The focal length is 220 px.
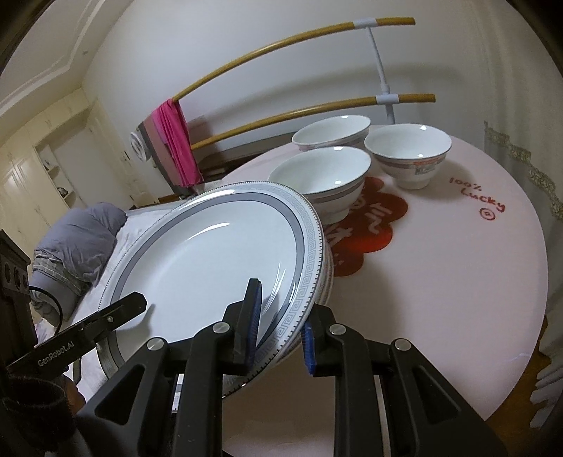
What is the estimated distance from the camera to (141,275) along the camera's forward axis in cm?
17.9

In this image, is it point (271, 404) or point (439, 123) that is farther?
point (439, 123)

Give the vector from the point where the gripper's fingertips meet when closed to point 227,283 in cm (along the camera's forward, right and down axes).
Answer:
(2.5, -3.8, 0.1)

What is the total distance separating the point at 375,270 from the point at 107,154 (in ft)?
12.686

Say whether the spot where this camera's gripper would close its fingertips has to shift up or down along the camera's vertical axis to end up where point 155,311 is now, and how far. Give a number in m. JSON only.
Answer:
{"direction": "down", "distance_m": 0.033}

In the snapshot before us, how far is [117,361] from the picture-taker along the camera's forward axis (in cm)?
10.8

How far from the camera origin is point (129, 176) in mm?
2763

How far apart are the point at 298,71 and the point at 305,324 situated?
5.316ft

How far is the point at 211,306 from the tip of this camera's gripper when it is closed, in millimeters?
55

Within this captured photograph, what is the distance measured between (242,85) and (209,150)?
0.778 meters

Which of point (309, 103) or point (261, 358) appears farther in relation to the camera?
point (309, 103)

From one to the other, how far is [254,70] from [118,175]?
2872mm

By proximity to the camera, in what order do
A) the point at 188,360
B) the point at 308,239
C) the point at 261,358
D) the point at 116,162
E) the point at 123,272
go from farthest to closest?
the point at 116,162 → the point at 123,272 → the point at 308,239 → the point at 261,358 → the point at 188,360

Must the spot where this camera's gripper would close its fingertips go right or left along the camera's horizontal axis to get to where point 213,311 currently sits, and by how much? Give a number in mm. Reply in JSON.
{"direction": "left", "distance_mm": 47}

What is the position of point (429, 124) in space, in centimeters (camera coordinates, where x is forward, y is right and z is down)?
(112.1, 108.2, -76.9)

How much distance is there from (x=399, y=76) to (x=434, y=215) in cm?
144.3

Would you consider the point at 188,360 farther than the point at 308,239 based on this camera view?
No

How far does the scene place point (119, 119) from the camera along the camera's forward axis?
6.565ft

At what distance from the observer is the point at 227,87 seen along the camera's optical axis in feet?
4.726

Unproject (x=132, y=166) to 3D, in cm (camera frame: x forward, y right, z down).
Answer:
(255.9, -213.1, -97.5)

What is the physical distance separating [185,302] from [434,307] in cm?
19.8

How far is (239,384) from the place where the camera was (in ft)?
0.232

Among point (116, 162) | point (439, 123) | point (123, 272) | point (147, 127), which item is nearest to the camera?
point (123, 272)

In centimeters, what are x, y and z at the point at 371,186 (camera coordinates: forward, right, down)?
(26.8, 12.6, -6.2)

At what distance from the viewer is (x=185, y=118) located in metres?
1.773

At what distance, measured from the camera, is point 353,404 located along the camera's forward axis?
43 mm

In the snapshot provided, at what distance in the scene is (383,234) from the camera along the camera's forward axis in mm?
203
